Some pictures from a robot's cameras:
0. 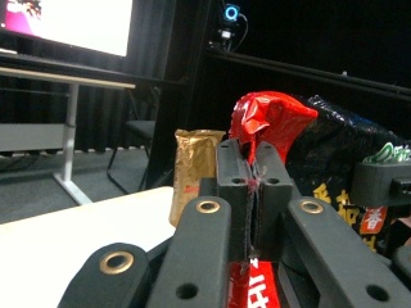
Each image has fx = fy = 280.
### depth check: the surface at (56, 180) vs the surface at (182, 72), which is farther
surface at (56, 180)

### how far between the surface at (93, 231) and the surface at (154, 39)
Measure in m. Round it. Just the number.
2.3

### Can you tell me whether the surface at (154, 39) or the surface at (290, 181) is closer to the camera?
surface at (290, 181)

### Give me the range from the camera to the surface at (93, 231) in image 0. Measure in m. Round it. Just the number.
0.4

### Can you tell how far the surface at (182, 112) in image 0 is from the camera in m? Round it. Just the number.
1.5

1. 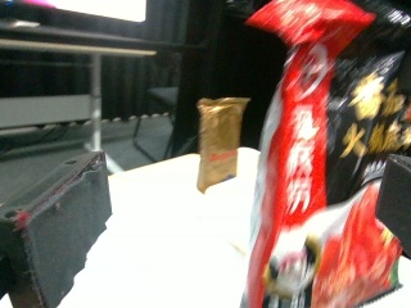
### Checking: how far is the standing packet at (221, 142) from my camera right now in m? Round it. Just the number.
0.4

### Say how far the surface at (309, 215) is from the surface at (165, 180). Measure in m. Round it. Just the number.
0.4

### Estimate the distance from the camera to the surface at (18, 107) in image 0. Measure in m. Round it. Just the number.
1.7

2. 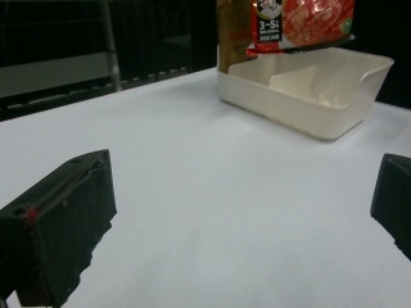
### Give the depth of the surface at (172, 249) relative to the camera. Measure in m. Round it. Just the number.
0.2

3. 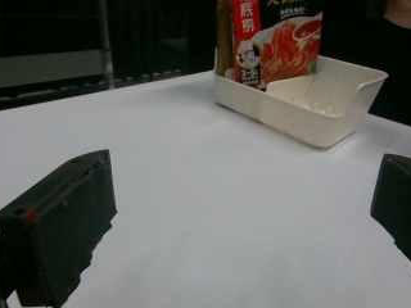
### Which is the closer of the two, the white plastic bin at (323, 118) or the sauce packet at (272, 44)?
white plastic bin

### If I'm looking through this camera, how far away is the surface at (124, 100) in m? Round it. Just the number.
0.5

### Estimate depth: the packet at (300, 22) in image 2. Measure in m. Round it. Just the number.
0.4

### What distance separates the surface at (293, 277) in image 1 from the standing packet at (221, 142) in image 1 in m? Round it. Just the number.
0.3

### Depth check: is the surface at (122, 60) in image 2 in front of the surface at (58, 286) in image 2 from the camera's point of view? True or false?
false

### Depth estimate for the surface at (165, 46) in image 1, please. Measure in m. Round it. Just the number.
1.3

